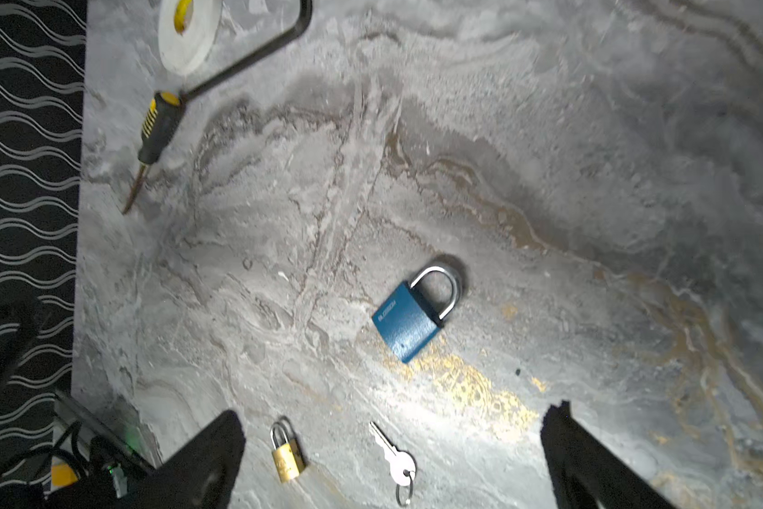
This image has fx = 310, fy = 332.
the blue padlock @ [409, 322] distance from lens = 19 centimeters.
the blue padlock @ [409, 322] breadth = 4 centimeters.
the blue padlock @ [409, 322] overall length = 6 centimeters.
deeper object, the brass padlock @ [287, 455] vs the small key = The brass padlock.
